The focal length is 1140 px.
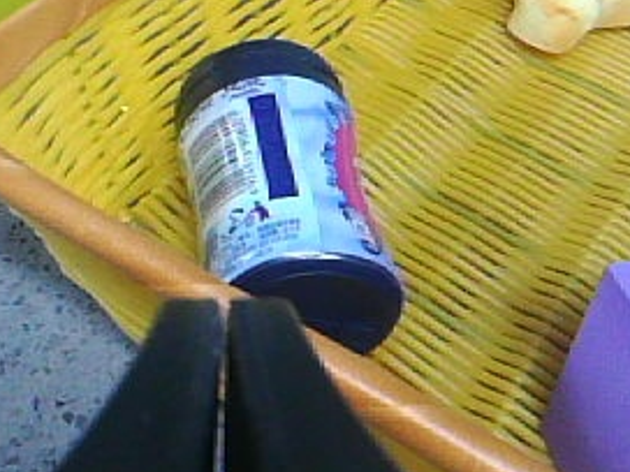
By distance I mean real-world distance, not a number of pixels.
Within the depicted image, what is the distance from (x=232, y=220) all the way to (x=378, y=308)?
0.040 metres

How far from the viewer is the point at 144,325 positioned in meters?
0.258

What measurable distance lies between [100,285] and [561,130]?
0.643ft

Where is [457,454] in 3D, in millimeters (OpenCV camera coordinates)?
(24, 37, 207)

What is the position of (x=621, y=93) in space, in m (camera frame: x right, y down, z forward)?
(0.109, -0.051, 0.414)

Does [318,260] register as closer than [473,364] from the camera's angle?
Yes

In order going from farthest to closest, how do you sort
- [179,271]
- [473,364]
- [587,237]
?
[587,237] > [473,364] > [179,271]

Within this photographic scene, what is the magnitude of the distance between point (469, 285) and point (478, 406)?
0.042m

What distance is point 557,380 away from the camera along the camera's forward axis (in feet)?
1.047

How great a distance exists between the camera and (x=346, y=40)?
40.1cm

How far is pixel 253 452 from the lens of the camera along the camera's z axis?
86mm

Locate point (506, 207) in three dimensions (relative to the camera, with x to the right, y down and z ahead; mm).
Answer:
(59, -9, 363)

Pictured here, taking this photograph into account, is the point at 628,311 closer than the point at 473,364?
Yes

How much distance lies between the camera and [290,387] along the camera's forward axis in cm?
9.4

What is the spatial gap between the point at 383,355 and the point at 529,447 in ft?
0.139

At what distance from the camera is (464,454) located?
207 millimetres

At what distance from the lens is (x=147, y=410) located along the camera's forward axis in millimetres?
89

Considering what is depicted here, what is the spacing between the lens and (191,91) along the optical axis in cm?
30.3

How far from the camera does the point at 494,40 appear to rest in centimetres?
42.1

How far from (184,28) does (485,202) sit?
111 millimetres

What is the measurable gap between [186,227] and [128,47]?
0.057m

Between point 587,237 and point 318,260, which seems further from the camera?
point 587,237

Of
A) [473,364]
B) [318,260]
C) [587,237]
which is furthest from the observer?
[587,237]
